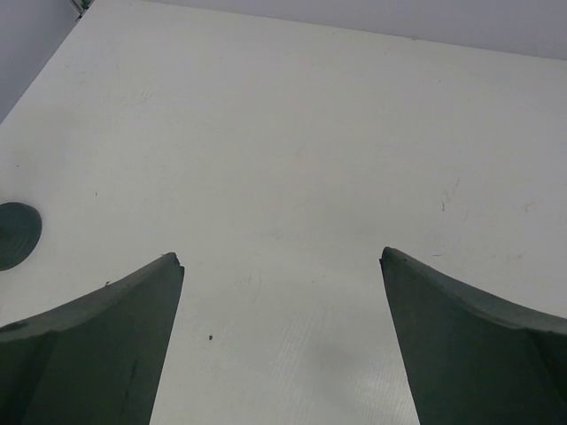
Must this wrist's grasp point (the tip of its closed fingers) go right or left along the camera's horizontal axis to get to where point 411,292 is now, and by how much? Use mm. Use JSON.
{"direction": "right", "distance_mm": 44}

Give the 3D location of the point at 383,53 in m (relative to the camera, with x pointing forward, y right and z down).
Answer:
(0.571, 0.164, -0.273)

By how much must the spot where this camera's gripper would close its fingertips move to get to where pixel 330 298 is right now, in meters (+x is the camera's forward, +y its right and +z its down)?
(0.287, 0.059, 0.085)

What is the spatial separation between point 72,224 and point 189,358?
0.960ft

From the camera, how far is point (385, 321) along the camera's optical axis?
0.415 metres

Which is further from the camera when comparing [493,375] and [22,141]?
[22,141]

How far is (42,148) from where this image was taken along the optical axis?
618 mm

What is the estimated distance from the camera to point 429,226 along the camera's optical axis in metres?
0.450

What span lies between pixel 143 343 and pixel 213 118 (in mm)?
517

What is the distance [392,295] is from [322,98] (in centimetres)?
47.5

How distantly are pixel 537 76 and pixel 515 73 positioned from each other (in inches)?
1.16

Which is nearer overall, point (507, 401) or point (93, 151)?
point (507, 401)

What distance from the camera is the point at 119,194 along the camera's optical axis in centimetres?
55.0

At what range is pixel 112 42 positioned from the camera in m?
0.697

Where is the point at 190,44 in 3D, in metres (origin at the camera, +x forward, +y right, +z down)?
(0.655, -0.179, -0.329)

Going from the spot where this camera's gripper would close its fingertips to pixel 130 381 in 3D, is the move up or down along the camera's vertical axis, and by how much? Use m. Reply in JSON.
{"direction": "down", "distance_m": 0.030}

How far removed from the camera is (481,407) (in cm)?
7.6

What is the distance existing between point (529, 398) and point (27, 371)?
91mm

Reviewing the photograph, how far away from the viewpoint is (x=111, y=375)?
89 mm

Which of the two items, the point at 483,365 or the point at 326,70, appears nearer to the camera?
the point at 483,365

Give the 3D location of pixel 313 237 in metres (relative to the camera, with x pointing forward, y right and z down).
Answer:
(0.471, 0.039, 0.028)

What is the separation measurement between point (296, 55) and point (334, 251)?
360 mm

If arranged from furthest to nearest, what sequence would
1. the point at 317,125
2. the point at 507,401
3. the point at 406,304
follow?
the point at 317,125 > the point at 406,304 > the point at 507,401

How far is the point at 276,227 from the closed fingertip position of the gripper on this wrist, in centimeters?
33.5

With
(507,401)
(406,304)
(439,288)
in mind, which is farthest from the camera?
(406,304)

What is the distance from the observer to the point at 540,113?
0.485 m

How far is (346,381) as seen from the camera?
398 millimetres
